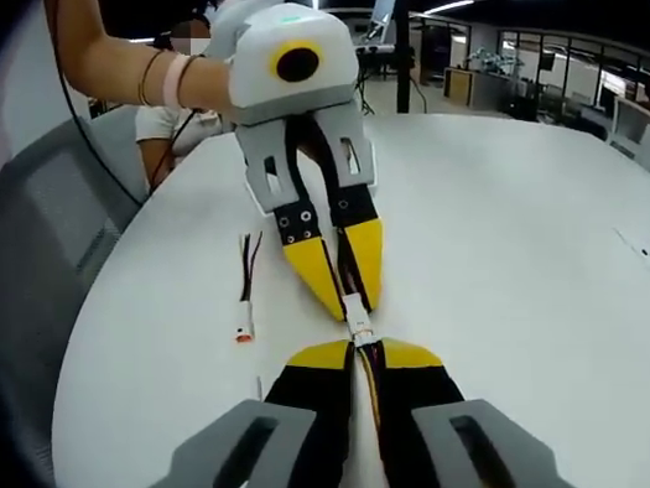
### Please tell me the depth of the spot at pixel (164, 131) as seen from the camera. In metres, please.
0.571

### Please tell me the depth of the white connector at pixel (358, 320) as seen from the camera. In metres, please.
0.134

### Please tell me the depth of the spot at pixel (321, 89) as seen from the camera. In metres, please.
0.128

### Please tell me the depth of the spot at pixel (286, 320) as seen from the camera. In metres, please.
0.149

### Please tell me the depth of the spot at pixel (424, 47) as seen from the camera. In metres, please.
4.284

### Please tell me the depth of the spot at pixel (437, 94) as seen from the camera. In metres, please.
4.467

